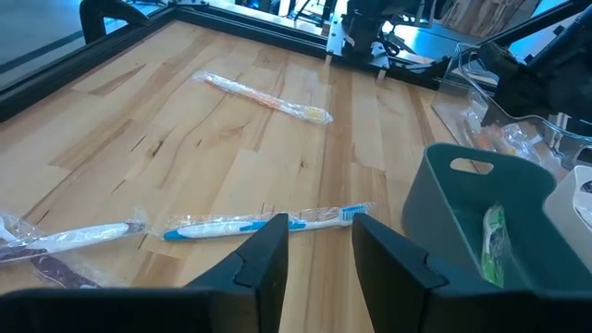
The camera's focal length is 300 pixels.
Please tell me how far I should go up or down in the gripper frame to center on the toothbrush seen at column 215, row 229. Use cm. down 7.8 cm
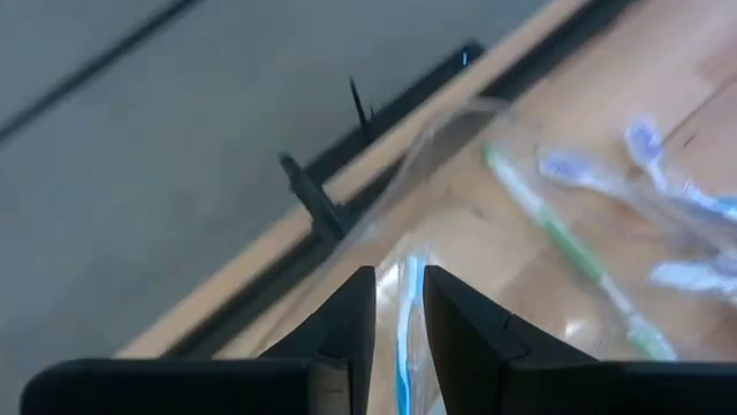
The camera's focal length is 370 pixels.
Please tell me how far I should go up or down in the gripper frame to center on the toothbrush seen at column 646, row 336. Use cm. down 10.1 cm
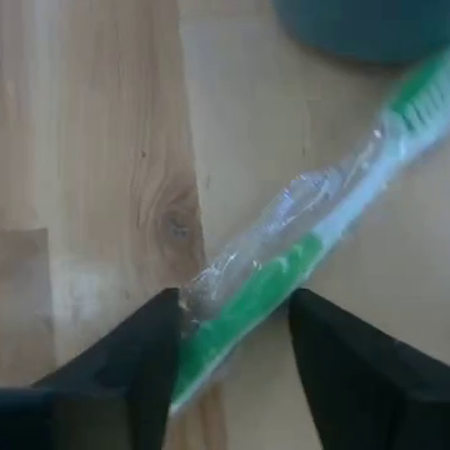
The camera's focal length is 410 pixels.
Please tell me how far I should go up or down in the gripper frame to center on the toothbrush seen at column 421, row 111. Use cm. up 4.7 cm
